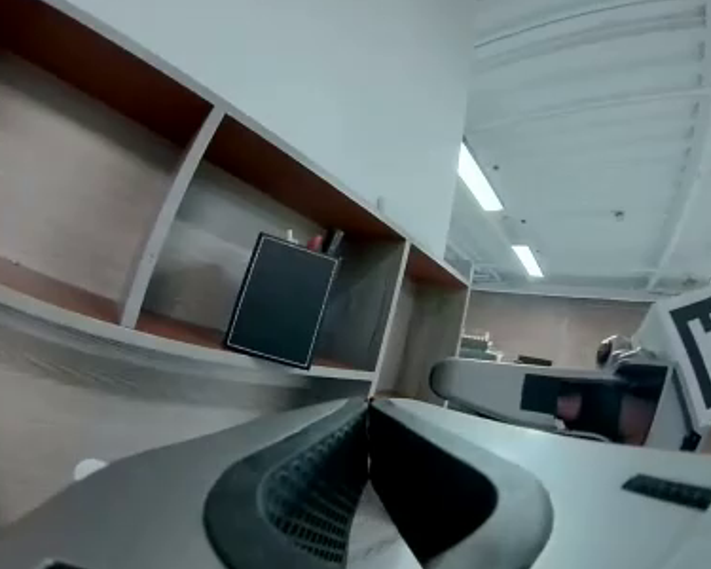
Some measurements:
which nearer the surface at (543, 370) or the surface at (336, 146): surface at (543, 370)
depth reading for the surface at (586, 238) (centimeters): 294.3
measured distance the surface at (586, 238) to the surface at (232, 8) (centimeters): 405.1
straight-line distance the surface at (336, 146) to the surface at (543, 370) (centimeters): 47.2
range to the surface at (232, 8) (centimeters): 30.3
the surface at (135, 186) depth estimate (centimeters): 27.3
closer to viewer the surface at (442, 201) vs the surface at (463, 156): surface at (442, 201)
